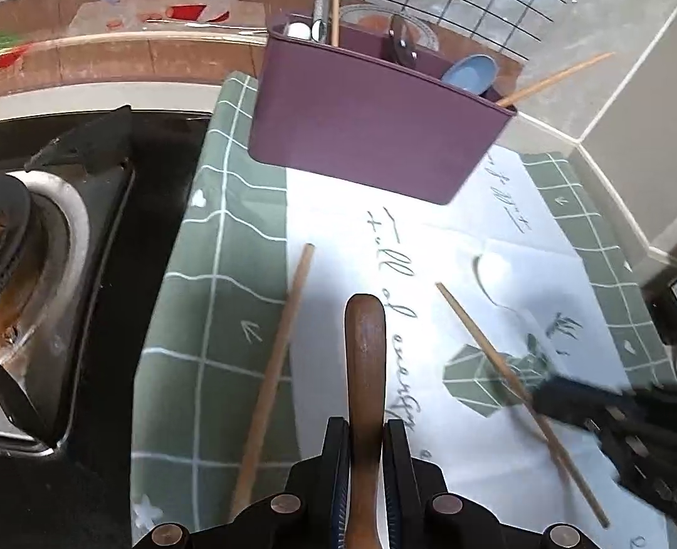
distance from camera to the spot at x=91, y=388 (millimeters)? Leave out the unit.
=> 153
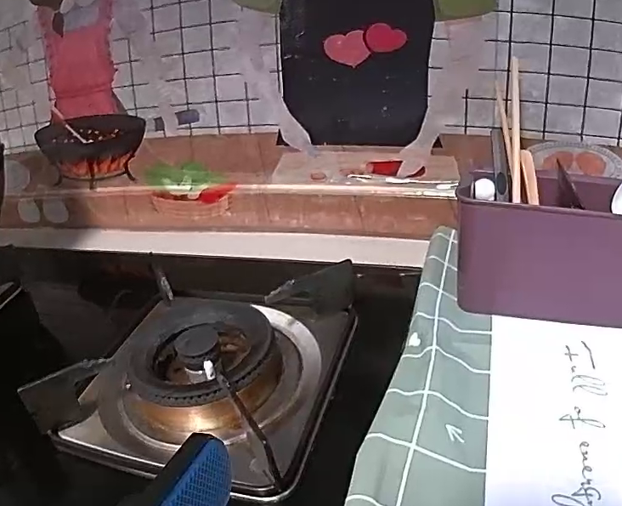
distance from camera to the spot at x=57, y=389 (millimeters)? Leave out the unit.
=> 333
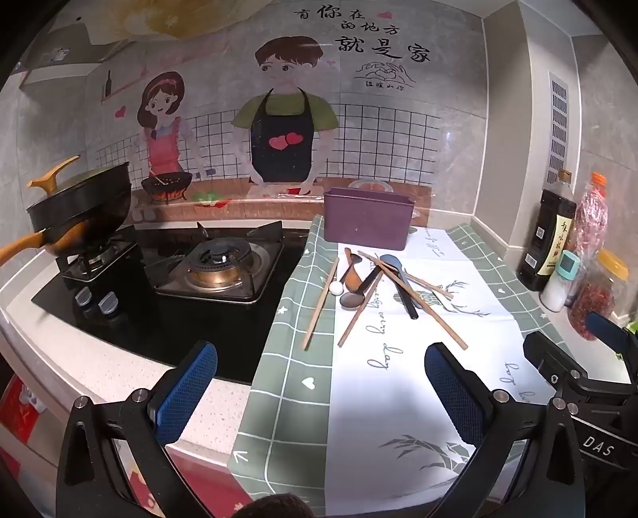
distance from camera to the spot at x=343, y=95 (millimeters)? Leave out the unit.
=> 479
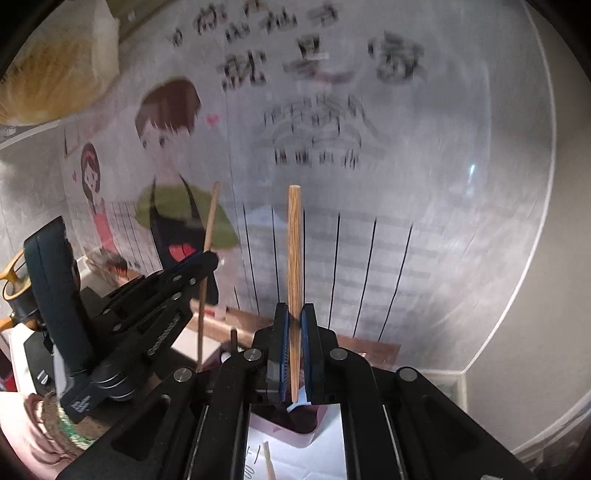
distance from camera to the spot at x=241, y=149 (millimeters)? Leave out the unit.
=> 248
